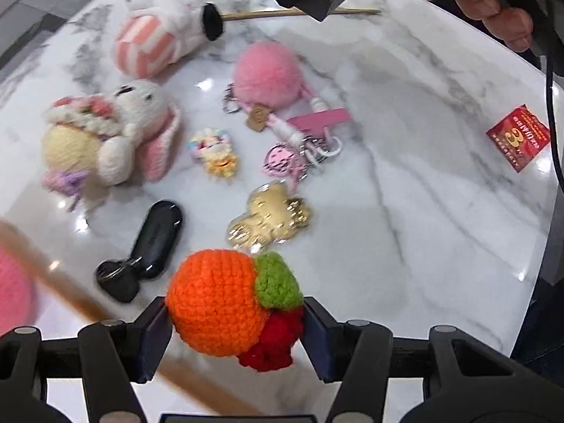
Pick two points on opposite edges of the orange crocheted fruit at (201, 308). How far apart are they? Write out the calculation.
Actual size ≈ 2.9 cm
Edge pixels: (171, 319), (254, 291)
Size in pixels = √((254 − 171)² + (319 − 291)²) = 88 px
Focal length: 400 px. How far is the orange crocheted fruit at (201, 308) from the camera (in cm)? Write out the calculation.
Depth = focal length × actual size / size in pixels = 400 × 2.9 / 88 = 13.2 cm
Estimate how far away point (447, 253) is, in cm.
33.3
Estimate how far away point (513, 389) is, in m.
0.062
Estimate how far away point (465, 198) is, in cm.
35.5
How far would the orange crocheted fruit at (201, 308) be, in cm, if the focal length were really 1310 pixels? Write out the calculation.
Depth = focal length × actual size / size in pixels = 1310 × 2.9 / 88 = 43.2 cm
